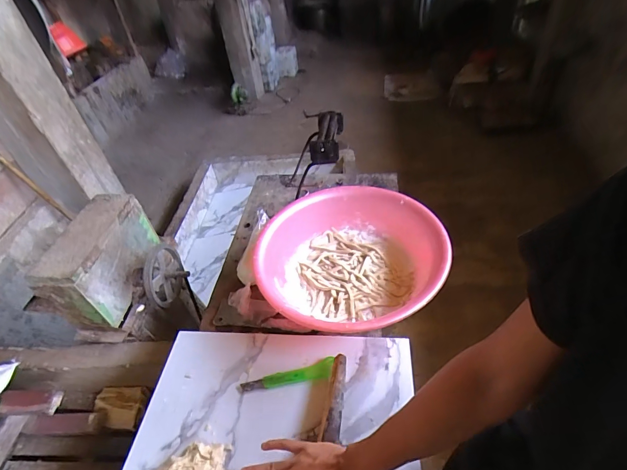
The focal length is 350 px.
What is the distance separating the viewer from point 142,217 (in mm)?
1175

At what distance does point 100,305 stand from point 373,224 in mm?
779

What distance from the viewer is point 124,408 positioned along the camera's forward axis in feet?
3.35

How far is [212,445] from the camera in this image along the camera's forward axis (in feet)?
1.98

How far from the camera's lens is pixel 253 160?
2.59m

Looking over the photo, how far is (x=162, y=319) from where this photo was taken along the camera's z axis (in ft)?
3.73

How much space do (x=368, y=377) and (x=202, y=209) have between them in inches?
79.91

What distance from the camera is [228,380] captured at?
0.69 metres

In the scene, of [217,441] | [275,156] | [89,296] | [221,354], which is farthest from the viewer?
[275,156]

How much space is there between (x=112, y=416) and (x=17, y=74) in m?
1.38

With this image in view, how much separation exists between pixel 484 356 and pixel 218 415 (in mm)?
490

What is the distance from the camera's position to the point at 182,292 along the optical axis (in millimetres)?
1313

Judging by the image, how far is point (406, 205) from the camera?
34.43 inches

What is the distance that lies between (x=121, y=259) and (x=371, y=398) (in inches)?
33.14

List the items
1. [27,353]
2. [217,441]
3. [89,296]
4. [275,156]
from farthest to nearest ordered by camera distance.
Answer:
1. [275,156]
2. [27,353]
3. [89,296]
4. [217,441]

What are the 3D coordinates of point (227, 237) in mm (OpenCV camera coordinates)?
(-584, 16, 2358)

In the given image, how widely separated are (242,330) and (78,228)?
0.62 meters

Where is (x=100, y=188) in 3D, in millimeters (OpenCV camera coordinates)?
(-1111, -245, 1828)

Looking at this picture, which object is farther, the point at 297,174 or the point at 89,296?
the point at 297,174

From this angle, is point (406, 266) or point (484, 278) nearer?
point (406, 266)

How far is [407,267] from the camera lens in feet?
2.75

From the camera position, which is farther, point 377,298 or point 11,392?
point 11,392

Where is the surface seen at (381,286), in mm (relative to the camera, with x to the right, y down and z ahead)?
(160, 121, 814)
